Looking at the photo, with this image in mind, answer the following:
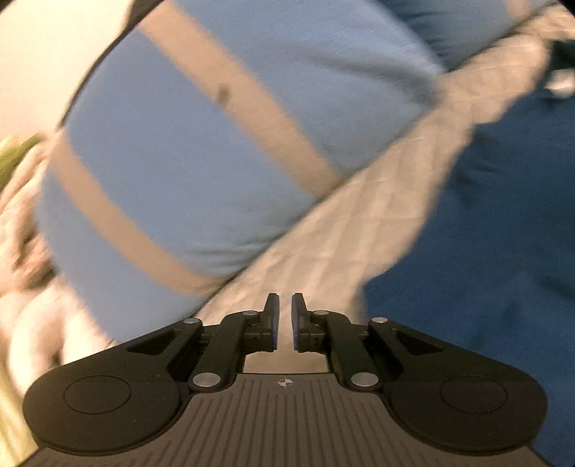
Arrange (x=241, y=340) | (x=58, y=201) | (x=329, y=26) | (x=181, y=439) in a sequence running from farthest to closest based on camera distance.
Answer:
1. (x=58, y=201)
2. (x=329, y=26)
3. (x=241, y=340)
4. (x=181, y=439)

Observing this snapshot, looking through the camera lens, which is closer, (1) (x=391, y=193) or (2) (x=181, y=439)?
(2) (x=181, y=439)

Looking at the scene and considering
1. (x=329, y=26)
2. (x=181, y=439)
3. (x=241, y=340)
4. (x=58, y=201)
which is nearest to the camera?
(x=181, y=439)

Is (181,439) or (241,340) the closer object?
(181,439)

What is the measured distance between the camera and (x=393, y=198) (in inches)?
8.70

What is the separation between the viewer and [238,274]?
1.105ft

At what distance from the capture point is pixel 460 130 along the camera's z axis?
18.3cm

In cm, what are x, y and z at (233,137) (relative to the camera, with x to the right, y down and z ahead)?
(-5.3, -10.5, 25.4)

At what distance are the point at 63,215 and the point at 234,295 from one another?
0.908 ft

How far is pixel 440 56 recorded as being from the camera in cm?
23.0

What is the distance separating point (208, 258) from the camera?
32.5 centimetres

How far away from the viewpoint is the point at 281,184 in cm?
29.3

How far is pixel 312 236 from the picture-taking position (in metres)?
0.273

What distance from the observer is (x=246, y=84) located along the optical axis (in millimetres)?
231

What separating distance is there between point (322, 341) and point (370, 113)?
0.249 metres

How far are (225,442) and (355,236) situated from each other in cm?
21.1

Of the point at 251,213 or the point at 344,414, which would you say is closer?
the point at 344,414

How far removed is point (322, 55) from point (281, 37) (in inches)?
1.76

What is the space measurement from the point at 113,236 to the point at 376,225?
1.001ft

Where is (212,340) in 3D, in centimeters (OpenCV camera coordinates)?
(-2.4, 3.4, 8.2)

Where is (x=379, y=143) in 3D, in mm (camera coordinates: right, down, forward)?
(108, -111, 278)

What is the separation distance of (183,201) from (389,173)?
21.8 centimetres

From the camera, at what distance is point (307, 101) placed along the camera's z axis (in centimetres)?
24.1
